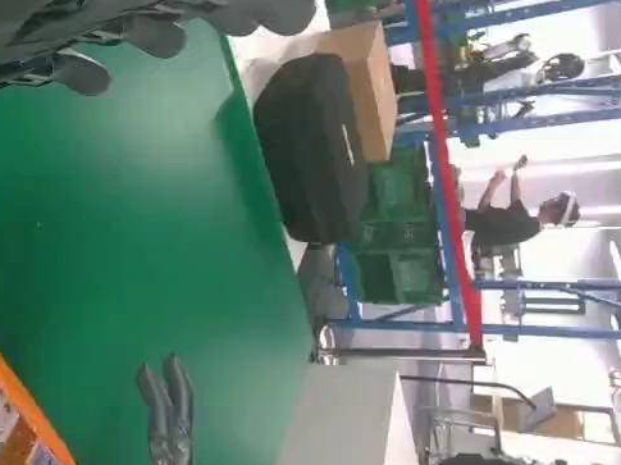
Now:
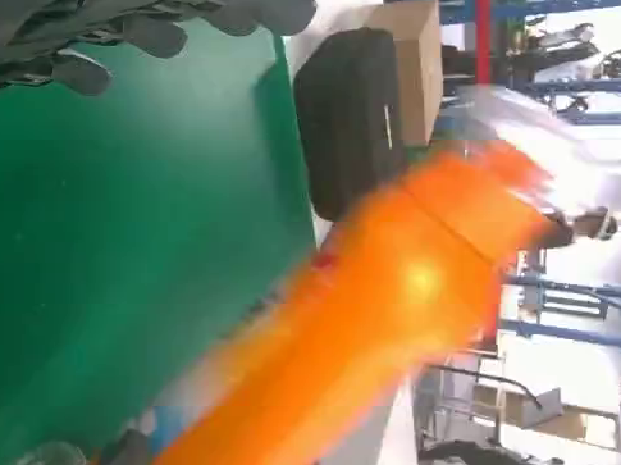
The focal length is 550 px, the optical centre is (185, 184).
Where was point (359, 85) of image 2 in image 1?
[315, 107]
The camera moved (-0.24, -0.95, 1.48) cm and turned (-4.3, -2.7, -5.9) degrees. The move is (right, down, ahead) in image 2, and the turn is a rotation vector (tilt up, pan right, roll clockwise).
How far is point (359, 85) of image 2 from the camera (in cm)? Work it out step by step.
Match in image 1: (315, 107)
Lens distortion: small
Corrected for the turn = (315, 107) rotated by (4.3, 2.7, 5.9) degrees = (354, 79)
Shift in y = 79 - 85 = -6 px, too small to triangulate
Estimated depth: about 70.4 cm
